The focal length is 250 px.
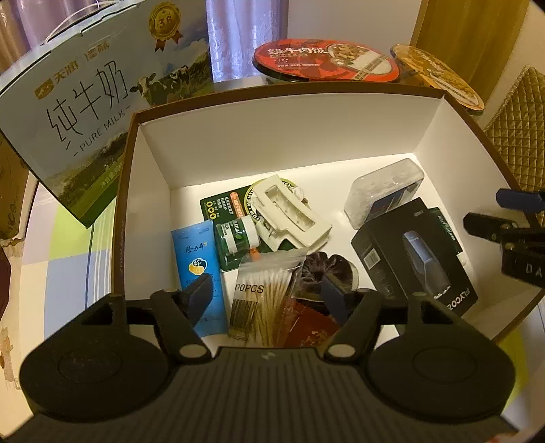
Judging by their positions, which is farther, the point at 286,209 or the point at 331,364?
the point at 286,209

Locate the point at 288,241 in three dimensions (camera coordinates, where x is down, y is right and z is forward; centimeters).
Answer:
(2.2, 1.8, 22.9)

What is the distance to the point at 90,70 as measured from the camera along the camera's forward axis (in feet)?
0.534

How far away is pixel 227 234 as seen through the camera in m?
0.225

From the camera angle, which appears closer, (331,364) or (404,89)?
(331,364)

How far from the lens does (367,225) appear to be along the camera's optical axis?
0.217 meters

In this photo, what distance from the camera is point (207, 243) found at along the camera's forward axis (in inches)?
9.54

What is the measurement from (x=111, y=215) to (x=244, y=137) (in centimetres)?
18.5

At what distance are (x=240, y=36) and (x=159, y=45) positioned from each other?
1.005 meters

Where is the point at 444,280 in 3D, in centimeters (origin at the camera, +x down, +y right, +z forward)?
(5.7, 16.0, 18.5)

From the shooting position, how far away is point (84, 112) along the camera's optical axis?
0.184 meters

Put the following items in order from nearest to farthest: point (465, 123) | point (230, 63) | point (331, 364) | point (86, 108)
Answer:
point (331, 364)
point (86, 108)
point (465, 123)
point (230, 63)

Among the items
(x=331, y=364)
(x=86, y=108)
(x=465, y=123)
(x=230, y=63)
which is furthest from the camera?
(x=230, y=63)

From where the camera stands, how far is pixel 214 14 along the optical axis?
2.779ft

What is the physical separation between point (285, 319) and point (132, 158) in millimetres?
171

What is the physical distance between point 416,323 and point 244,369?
5.6 centimetres

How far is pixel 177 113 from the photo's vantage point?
198 millimetres

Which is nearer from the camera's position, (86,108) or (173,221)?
(86,108)

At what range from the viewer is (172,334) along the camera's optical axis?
0.067 meters

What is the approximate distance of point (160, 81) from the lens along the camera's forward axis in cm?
25.2

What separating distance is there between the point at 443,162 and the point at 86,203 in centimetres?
43.9

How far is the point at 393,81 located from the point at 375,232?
0.699 feet

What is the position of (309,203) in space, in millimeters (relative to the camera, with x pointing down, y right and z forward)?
(-15, 45, 277)
